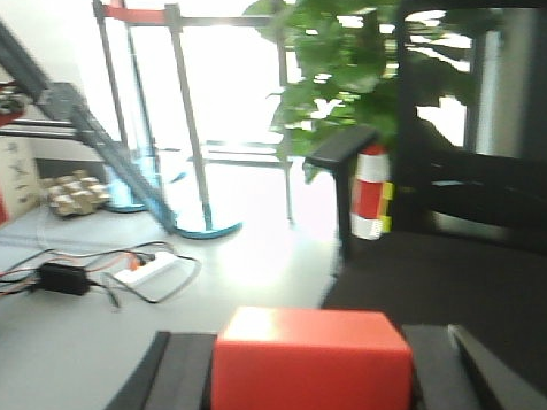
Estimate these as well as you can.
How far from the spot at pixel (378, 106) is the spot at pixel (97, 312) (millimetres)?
Straight-line distance, the spot at pixel (97, 312) to the spot at pixel (378, 106): 1100 millimetres.
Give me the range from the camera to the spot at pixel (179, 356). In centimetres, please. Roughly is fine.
Along the camera's viewing axis, the spot at pixel (179, 356) is 10 centimetres out.
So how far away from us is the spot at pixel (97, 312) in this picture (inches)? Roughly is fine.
From the lens, the spot at pixel (97, 312) is about 73 inches away.
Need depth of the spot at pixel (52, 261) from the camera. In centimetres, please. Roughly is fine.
The distance from the camera to the spot at pixel (52, 261) is 202 centimetres.
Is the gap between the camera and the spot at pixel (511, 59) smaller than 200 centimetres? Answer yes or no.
yes
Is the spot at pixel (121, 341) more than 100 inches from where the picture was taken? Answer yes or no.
no
